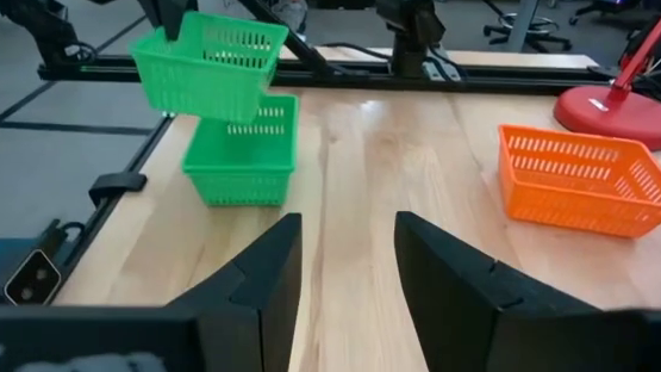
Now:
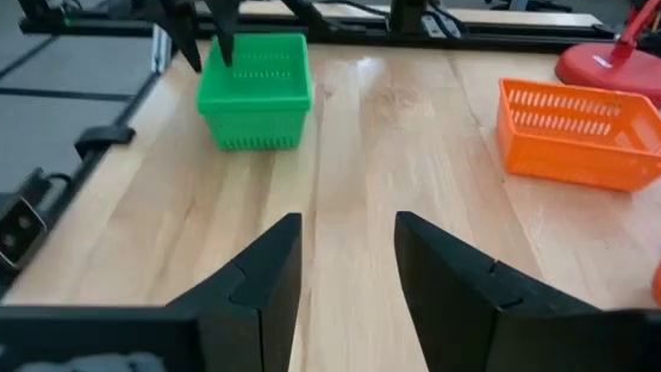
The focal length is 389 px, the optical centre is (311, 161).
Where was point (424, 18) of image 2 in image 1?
[425, 63]
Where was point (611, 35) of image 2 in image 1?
[606, 78]
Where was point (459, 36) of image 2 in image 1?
[458, 80]
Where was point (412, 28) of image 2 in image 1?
[413, 72]
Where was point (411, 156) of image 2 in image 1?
[415, 202]
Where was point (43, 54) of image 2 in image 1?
[54, 89]
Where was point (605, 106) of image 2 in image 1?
[603, 152]
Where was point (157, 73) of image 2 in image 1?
[168, 117]
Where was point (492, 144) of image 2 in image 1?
[494, 189]
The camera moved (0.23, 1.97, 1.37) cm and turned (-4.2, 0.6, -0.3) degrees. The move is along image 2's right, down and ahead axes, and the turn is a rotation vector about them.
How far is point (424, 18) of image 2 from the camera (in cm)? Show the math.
In image 1: (425, 63)
Lens distortion: small
Corrected for the turn = (425, 63) rotated by (4.2, -0.6, 0.3) degrees = (424, 33)
Disparity in y = 33 - 18 = 15 px
Pixels from centre = 33 - 161 = -128 px
Depth = (focal length * move down - pixels from centre * move ahead) / disparity = (389 * 1.97 - (-128) * 1.37) / 15 = (766.33 - (-175.36)) / 15 = 941.69 / 15 = 62.8 cm
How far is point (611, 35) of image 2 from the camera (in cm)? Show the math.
In image 1: (606, 78)
Lens distortion: small
Corrected for the turn = (606, 78) rotated by (4.2, -0.6, 0.3) degrees = (605, 50)
Disparity in y = 50 - 35 = 15 px
Pixels from centre = 50 - 161 = -111 px
Depth = (focal length * move down - pixels from centre * move ahead) / disparity = (389 * 1.97 - (-111) * 1.37) / 15 = (766.33 - (-152.07)) / 15 = 918.4 / 15 = 61.2 cm
